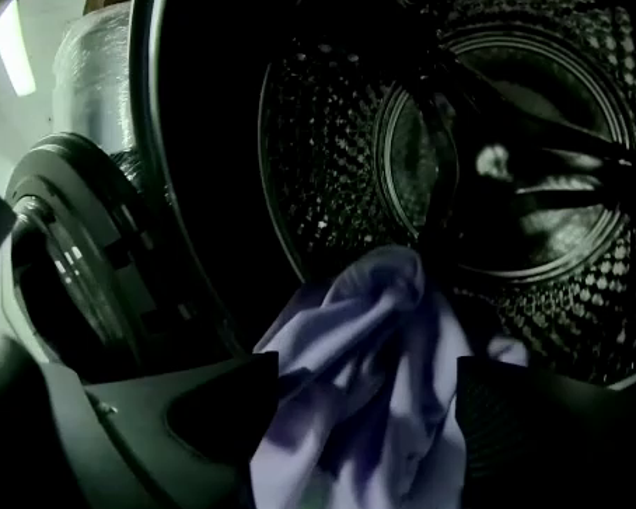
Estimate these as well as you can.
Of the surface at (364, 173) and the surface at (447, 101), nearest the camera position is the surface at (447, 101).
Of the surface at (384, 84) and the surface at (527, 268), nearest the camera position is the surface at (527, 268).
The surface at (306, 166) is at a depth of 34.8cm.
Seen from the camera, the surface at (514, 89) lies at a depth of 19.2cm.
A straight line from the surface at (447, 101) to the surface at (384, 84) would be 13.8cm long.
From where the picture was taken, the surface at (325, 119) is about 33.5cm away.
